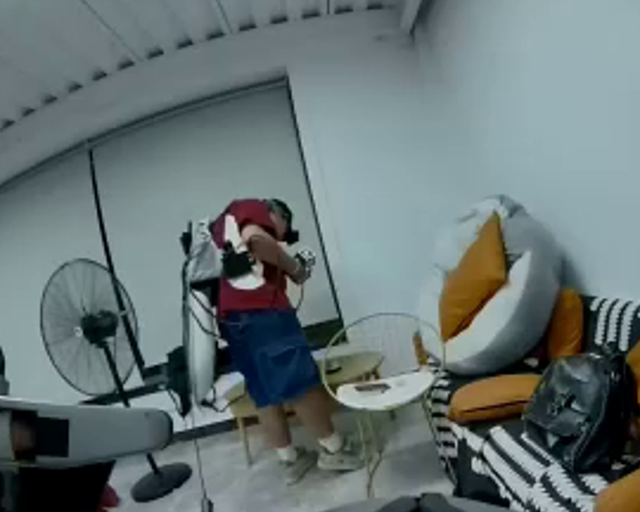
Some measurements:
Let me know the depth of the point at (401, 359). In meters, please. 2.54
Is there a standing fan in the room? Yes, there is one.
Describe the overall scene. A person in a red shirt and blue shorts stands in a room with pale walls, looking down at something in their hands. A large fan on a stand is on the left, and a round-backed chair with a thin frame is near the person. On the right are orange cushions, black-and-white patterned fabric and a dark leather-looking bag.
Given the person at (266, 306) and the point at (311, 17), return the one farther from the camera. point at (311, 17)
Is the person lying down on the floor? No, they are standing.
